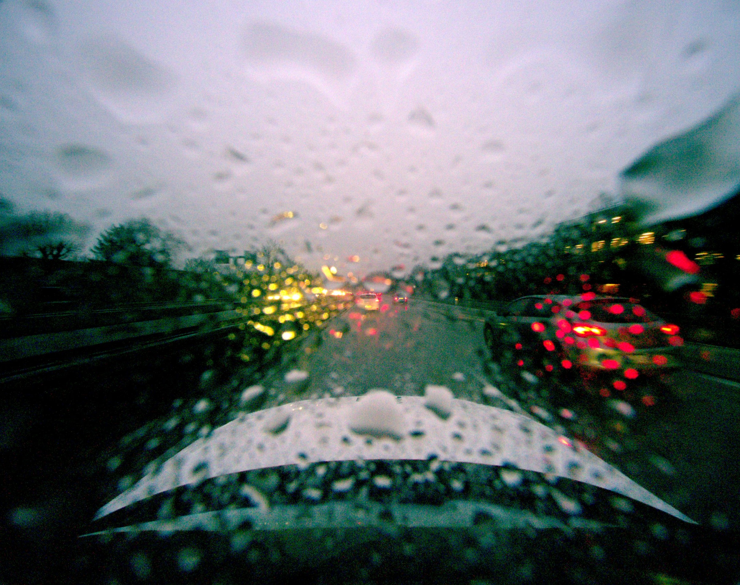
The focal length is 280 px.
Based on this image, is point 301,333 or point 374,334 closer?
point 301,333

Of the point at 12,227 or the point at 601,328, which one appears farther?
the point at 12,227

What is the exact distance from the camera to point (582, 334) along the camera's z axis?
13.5ft

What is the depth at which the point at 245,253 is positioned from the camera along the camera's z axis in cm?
3793

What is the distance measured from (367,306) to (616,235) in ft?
98.0

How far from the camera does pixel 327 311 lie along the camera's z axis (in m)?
21.0

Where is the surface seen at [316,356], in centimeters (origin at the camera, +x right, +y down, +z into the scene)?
(-139, 154, 658)

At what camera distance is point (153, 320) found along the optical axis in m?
4.27

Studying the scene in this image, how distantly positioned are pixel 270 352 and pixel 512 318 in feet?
19.2

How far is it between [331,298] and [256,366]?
63.2ft

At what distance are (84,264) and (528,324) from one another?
43.5m

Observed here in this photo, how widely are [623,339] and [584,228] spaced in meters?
38.4

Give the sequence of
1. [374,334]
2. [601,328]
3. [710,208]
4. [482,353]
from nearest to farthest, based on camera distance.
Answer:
1. [601,328]
2. [482,353]
3. [374,334]
4. [710,208]

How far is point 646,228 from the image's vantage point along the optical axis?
28489 millimetres

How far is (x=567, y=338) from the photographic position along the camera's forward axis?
14.3 ft

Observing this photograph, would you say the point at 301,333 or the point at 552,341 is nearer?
the point at 552,341

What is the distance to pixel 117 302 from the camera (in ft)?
76.5

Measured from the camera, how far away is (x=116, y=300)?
23.0 metres

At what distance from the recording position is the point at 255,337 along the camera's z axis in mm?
8758

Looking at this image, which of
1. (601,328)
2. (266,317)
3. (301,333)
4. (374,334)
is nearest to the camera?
(601,328)

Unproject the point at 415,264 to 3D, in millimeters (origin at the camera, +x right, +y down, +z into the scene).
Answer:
(9152, -5985, 62854)

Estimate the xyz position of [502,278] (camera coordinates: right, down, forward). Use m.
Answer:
(21.89, -2.17, 47.75)

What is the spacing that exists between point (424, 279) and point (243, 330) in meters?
58.2
